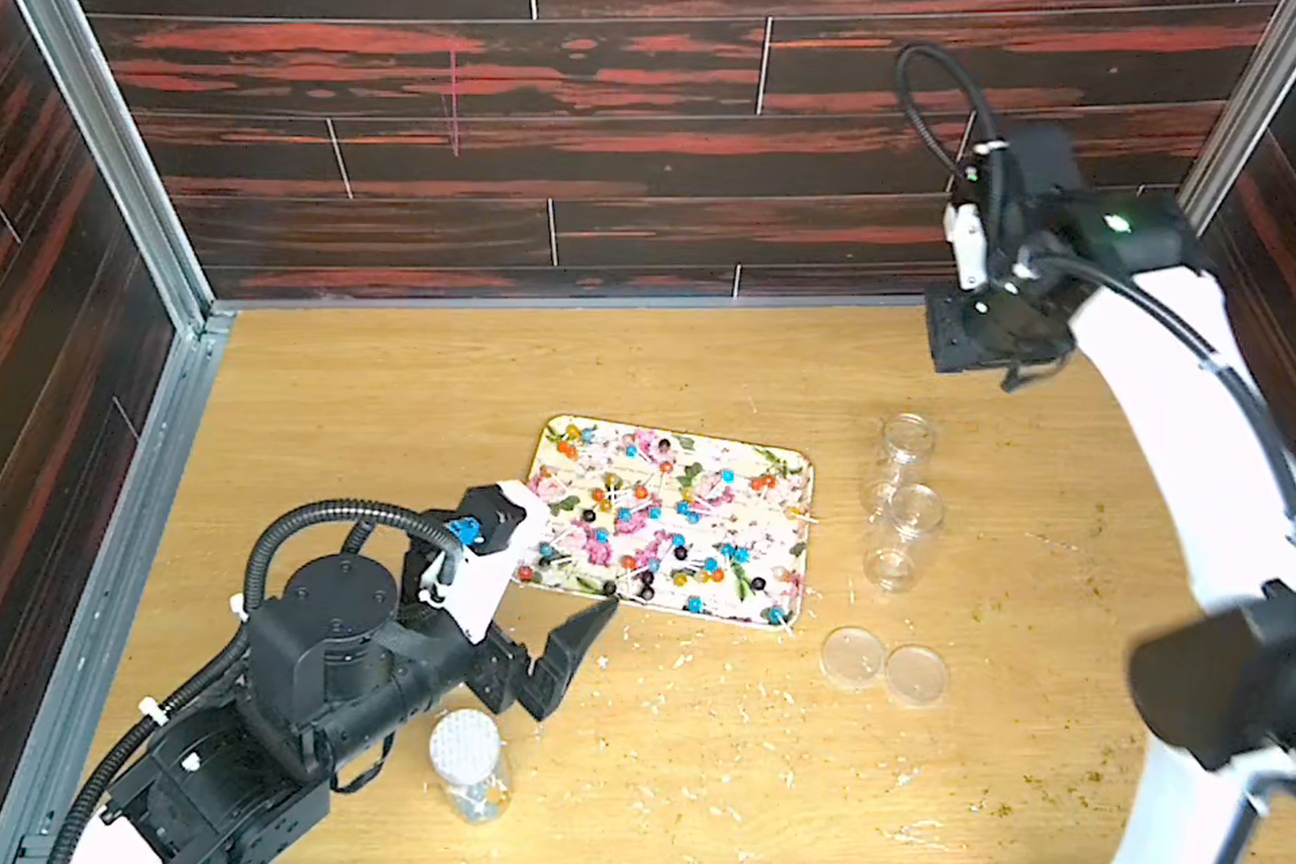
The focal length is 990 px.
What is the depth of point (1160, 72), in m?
1.007
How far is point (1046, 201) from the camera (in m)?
0.621
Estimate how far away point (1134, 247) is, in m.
0.559
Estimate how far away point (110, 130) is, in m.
1.024
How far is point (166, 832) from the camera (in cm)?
49.3
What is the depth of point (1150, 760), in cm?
58.8
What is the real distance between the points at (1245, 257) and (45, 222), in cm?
123.0
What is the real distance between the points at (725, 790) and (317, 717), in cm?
46.5
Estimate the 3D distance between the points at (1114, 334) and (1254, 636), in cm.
16.6
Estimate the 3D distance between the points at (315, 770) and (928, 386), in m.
0.841
